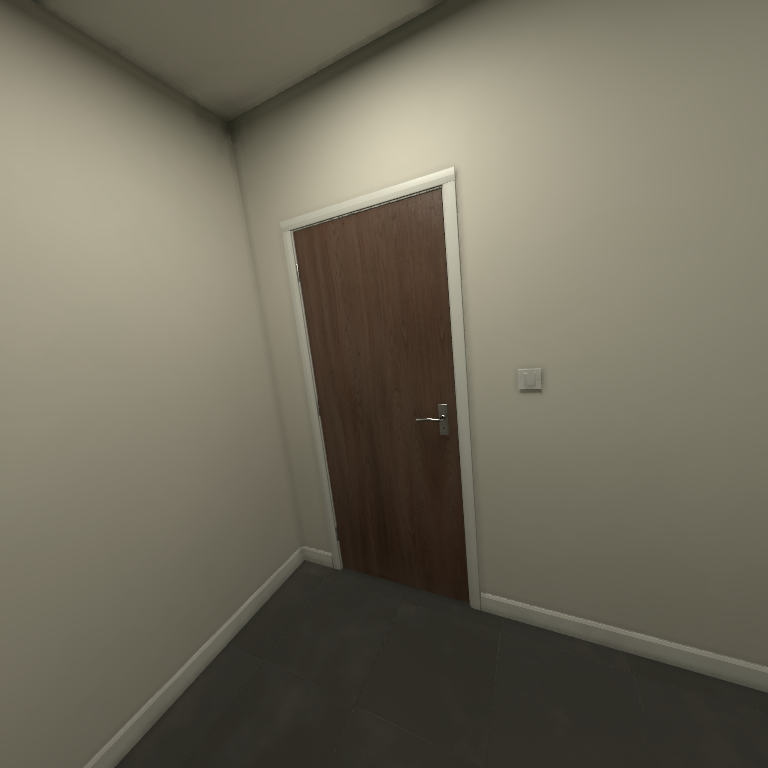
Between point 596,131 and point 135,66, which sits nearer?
point 596,131

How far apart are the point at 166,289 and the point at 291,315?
0.570 m

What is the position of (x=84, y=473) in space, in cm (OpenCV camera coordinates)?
(-104.3, 31.2, 108.7)

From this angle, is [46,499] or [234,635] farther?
[234,635]

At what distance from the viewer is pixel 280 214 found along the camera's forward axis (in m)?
1.615

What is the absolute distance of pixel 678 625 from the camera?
4.054 feet

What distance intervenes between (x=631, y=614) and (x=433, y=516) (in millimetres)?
881

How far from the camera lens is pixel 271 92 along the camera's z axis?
1.469m

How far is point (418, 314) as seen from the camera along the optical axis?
1.419 metres

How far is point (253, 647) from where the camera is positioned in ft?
5.003

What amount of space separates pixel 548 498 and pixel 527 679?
0.724 meters

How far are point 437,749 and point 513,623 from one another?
614 mm

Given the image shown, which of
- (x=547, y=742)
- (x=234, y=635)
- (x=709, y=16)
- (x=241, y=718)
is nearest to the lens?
(x=709, y=16)

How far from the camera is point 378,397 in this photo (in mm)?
1599

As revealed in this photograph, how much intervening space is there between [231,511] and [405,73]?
6.925ft

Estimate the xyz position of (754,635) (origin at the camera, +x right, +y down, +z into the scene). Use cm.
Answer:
(135.2, 91.8, 113.8)

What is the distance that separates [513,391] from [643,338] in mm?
467

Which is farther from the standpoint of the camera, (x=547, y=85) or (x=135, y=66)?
(x=135, y=66)

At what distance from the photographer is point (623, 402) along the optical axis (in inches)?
45.61

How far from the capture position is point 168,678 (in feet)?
4.330

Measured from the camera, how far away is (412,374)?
1493mm

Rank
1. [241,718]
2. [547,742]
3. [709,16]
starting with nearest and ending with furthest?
1. [709,16]
2. [547,742]
3. [241,718]

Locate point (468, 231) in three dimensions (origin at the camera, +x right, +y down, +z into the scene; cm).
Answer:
(34.1, -61.5, 125.9)
